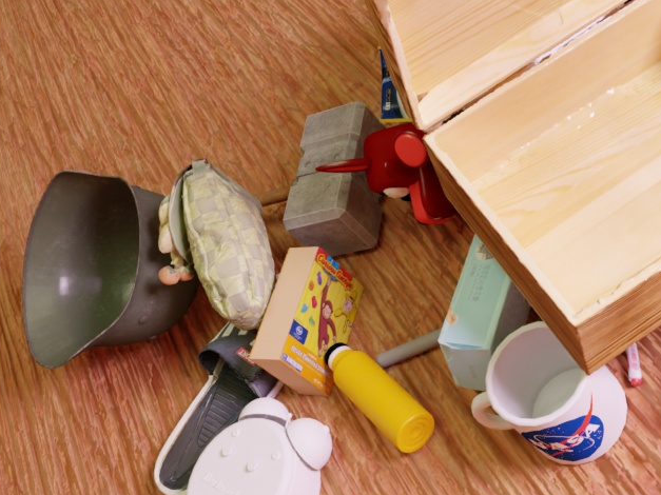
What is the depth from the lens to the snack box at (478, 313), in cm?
89.7
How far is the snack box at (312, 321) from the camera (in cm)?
100.3
